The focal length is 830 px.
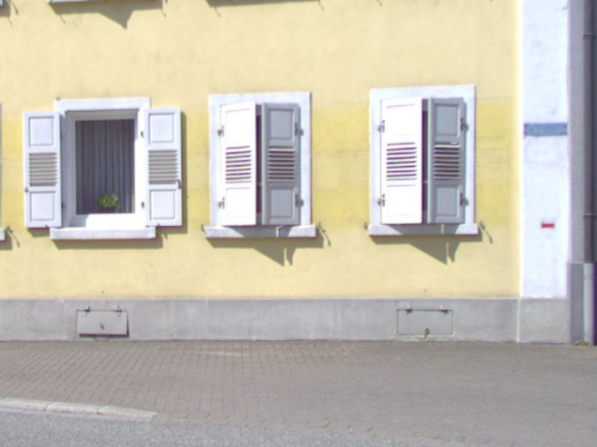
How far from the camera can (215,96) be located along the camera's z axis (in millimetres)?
10890

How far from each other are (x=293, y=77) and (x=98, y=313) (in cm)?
391

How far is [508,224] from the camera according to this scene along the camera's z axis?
1110 cm

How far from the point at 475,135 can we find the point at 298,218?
2376mm

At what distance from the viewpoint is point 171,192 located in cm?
1072

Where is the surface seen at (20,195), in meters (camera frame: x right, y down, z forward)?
(-3.68, -0.37, 10.65)

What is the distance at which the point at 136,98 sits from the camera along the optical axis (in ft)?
35.5

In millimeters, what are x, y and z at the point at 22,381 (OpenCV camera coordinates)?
(-2852, 1610, 8304)

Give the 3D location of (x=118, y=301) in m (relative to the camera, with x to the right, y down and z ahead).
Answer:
(-2.34, 1.00, 10.70)

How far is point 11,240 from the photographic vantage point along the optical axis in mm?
10609

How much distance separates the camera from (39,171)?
1062cm

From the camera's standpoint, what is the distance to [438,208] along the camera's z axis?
1083cm

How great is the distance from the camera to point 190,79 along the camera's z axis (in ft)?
35.6

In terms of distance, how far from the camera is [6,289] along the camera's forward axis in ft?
34.8

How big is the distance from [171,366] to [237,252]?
1.99 metres

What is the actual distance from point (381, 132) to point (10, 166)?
4830 mm

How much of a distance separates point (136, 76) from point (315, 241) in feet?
10.3

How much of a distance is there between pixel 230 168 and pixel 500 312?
3730 mm
